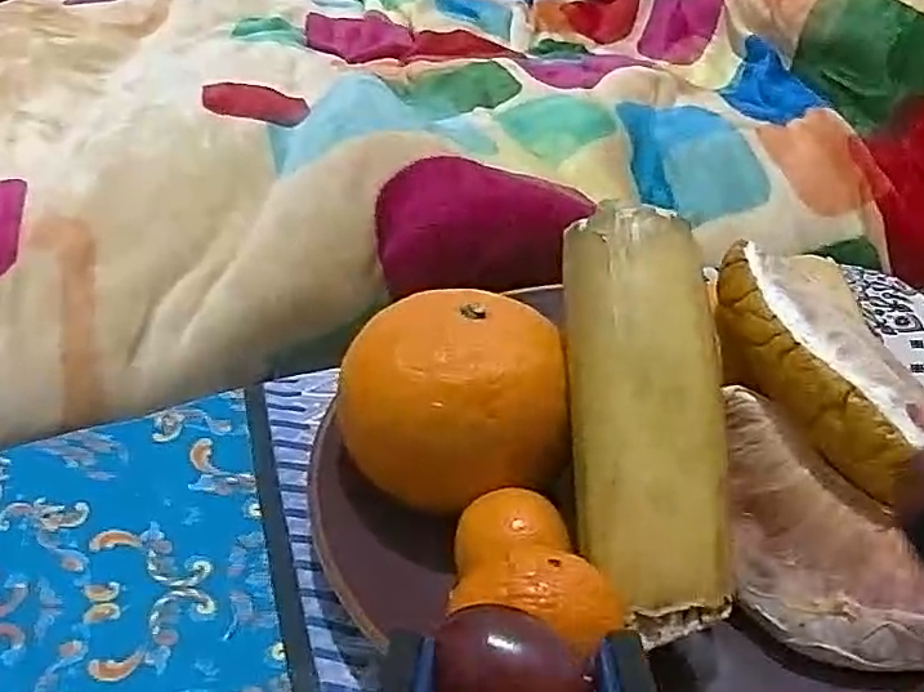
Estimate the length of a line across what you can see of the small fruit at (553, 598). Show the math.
Actual size ≈ 3.1 cm
Edges: (474, 568), (622, 625)
Apparent size = sqrt((622 - 474)^2 + (625 - 568)^2) = 159 px
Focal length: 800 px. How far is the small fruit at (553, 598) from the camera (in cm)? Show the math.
Depth = focal length * actual size / apparent size = 800 * 3.1 / 159 = 15.6 cm
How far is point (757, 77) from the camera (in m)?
0.690
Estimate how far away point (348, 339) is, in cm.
42.1
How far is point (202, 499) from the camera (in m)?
0.225
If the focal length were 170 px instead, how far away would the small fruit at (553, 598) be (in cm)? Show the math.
Depth = focal length * actual size / apparent size = 170 * 3.1 / 159 = 3.3 cm
